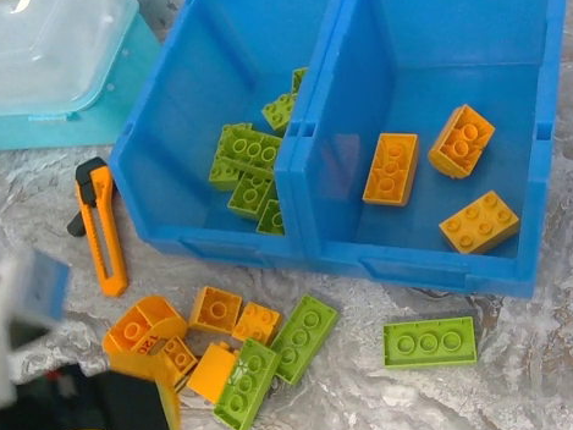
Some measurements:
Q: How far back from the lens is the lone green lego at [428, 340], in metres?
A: 0.337 metres
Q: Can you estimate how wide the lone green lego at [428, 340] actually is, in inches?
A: 1.3 inches
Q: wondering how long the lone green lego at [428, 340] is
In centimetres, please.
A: 6.3 centimetres
